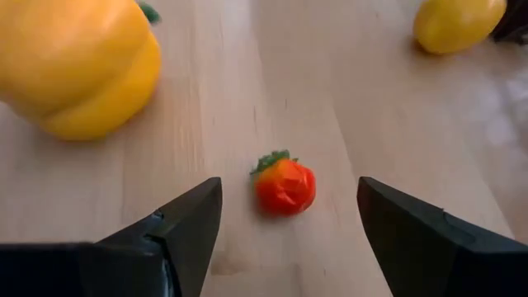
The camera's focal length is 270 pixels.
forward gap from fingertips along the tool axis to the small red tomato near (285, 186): 2.3 cm
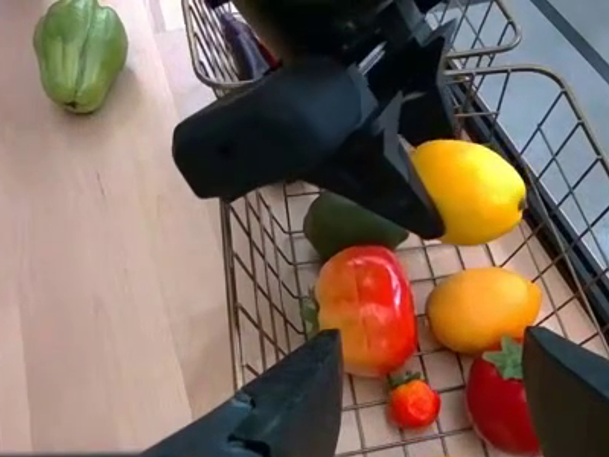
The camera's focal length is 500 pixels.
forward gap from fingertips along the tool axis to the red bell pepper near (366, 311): 16.5 cm
